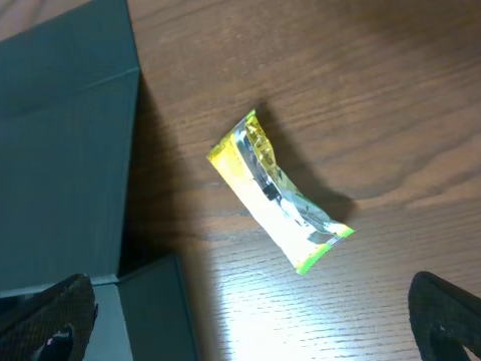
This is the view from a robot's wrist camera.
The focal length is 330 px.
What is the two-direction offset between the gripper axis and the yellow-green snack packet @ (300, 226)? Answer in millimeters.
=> 36 to the right, 50 down
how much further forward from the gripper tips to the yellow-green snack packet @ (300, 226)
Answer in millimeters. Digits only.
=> 118
